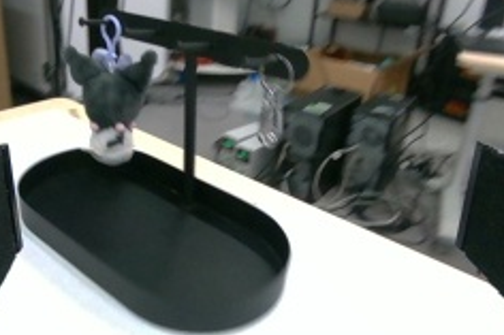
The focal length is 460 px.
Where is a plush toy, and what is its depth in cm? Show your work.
Position in the image: (114, 84)
Edge pixels: (104, 161), (109, 67)
Apparent size = sqrt((109 - 104)^2 + (161 - 67)^2) = 94 px
Actual size ≈ 10.1 cm
Depth = focal length * actual size / apparent size = 460 * 10.1 / 94 = 49.4 cm
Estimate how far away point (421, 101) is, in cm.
276.2
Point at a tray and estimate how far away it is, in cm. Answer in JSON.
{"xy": [186, 259], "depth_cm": 42.5}
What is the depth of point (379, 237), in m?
0.50
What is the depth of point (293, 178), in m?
1.76
